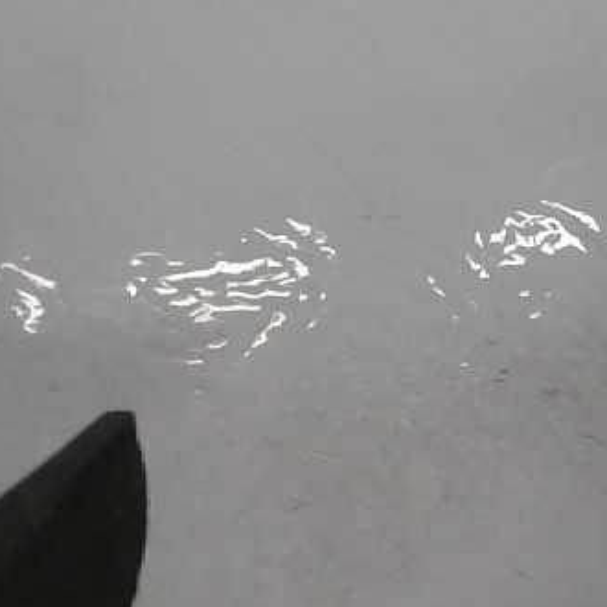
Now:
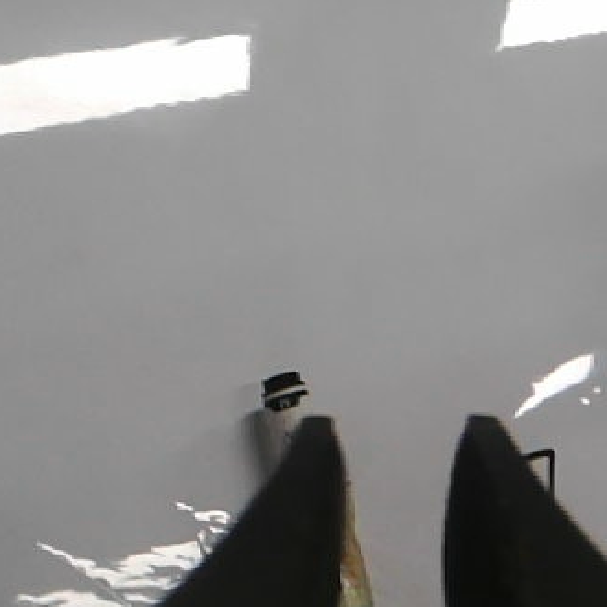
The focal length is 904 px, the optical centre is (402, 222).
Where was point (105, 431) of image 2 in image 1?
[414, 58]
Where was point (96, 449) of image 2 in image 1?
[402, 74]
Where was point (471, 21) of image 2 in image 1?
out of view
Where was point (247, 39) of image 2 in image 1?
out of view
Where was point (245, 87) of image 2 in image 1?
out of view
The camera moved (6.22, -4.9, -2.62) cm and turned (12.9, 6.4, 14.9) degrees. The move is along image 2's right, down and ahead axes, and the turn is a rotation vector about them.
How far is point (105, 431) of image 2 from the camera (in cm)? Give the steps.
Match in image 1: (414, 58)
Lens distortion: small
Without the rotation = (414, 58) rotated by (-12.9, -6.4, -14.9) degrees = (298, 276)
Shift in x = 298 - 105 = 193 px
Pixels from centre = 298 - 402 = -104 px
Depth = (focal length * move right - pixels from centre * move ahead) / shift = (904 * 6.22 - (-104) * (-2.62)) / 193 = (5622.88 - 272.48) / 193 = 5350.4 / 193 = 27.7 cm
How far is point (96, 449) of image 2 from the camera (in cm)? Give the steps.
Match in image 1: (402, 74)
Lens distortion: small
Without the rotation = (402, 74) rotated by (-12.9, -6.4, -14.9) degrees = (290, 295)
Shift in x = 290 - 96 = 194 px
Pixels from centre = 290 - 402 = -112 px
Depth = (focal length * move right - pixels from centre * move ahead) / shift = (904 * 6.22 - (-112) * (-2.62)) / 194 = (5622.88 - 293.44) / 194 = 5329.44 / 194 = 27.5 cm
